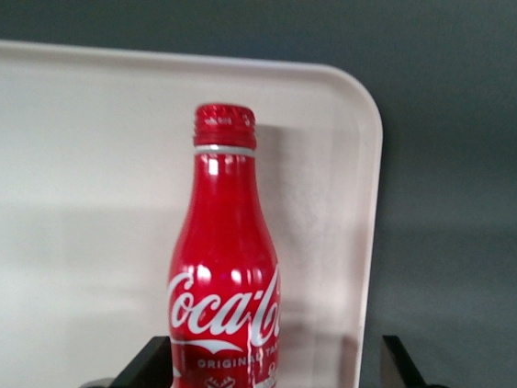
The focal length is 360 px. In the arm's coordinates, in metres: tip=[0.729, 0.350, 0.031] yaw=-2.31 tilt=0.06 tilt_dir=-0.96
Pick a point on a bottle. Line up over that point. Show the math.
Bottle: pixel (224, 277)
Where the gripper would land: (272, 342)
Offset right in the picture ≈ -0.016 m
Offset up in the picture ≈ 0.034 m
Picture right, in the arm's axes = (cos(yaw), sin(yaw)) = (cos(-2.31), sin(-2.31)) = (-0.674, -0.739)
Picture up, in the arm's axes = (-sin(yaw), cos(yaw)) = (0.739, -0.674)
Move = offset right · picture right + offset up · picture up = -0.016 · (-0.674, -0.739) + 0.034 · (0.739, -0.674) = (0.036, -0.011) m
Target = tip + move = (0.729, 0.350) + (0.036, -0.011) = (0.765, 0.339) m
Distance to move = √(0.036² + (-0.011)²) = 0.038 m
Lined up before moving (within 0.02 m)? 0.038 ≥ 0.02, so no
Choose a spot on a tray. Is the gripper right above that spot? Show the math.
Tray: pixel (80, 183)
Where the gripper would land: (272, 342)
Offset right in the picture ≈ -0.108 m
Offset up in the picture ≈ 0.074 m
Picture right, in the arm's axes = (cos(yaw), sin(yaw)) = (cos(-2.31), sin(-2.31)) = (-0.674, -0.739)
Picture up, in the arm's axes = (-sin(yaw), cos(yaw)) = (0.739, -0.674)
Move = offset right · picture right + offset up · picture up = -0.108 · (-0.674, -0.739) + 0.074 · (0.739, -0.674) = (0.127, 0.030) m
Target = tip + move = (0.729, 0.350) + (0.127, 0.030) = (0.856, 0.380) m
Distance to move = √(0.127² + 0.030²) = 0.130 m
Lined up (within 0.02 m)? 0.130 ≥ 0.02, so no
